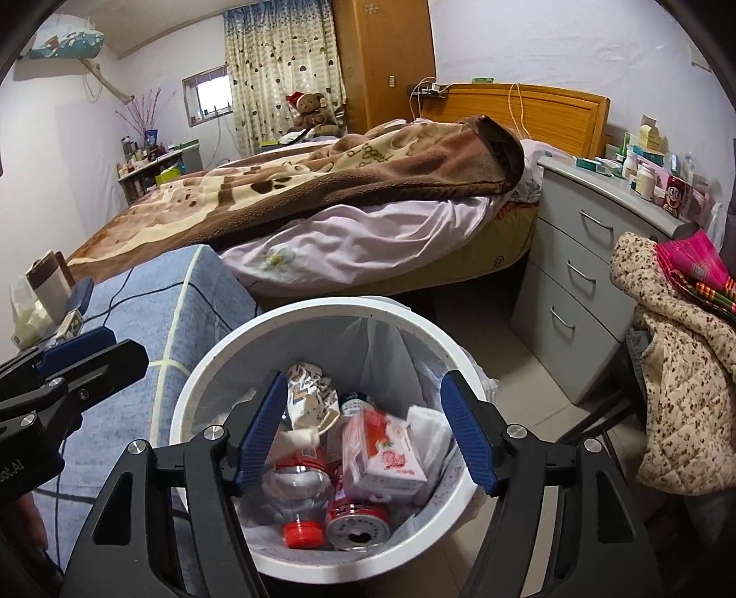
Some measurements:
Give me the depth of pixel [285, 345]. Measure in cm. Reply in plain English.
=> In this image, the depth of pixel [285, 345] is roughly 27.3cm.
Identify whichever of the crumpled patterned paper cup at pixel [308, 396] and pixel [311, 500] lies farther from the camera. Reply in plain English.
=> Given the crumpled patterned paper cup at pixel [308, 396] and pixel [311, 500], the farther one from the lens is the crumpled patterned paper cup at pixel [308, 396].
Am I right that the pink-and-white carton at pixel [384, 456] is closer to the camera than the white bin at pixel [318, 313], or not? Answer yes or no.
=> yes
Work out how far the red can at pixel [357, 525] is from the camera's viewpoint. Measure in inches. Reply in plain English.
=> The camera sees the red can at pixel [357, 525] at a depth of 6.2in.
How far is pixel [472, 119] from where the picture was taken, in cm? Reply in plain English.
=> Looking through the camera, pixel [472, 119] is about 62.4cm away.
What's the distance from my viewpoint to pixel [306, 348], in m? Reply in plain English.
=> The range from the camera to pixel [306, 348] is 0.281m.
